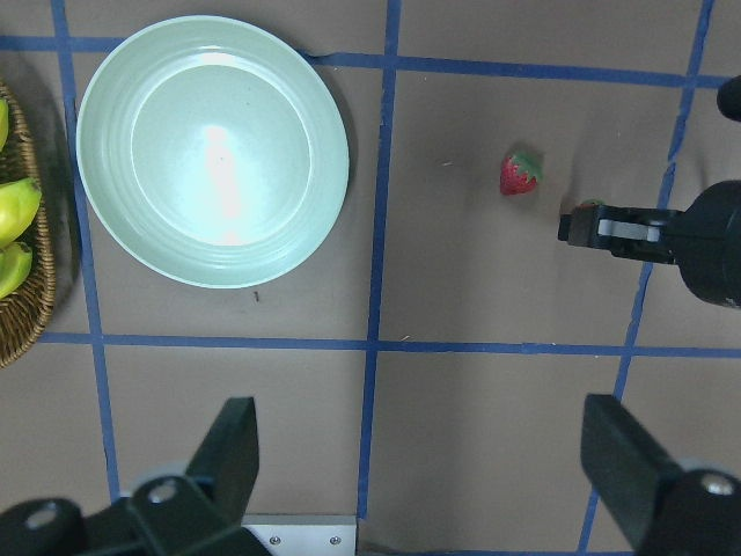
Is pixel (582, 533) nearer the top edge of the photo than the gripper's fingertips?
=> no
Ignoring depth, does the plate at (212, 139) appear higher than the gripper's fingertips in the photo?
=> yes
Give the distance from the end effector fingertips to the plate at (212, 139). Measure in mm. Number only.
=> 320
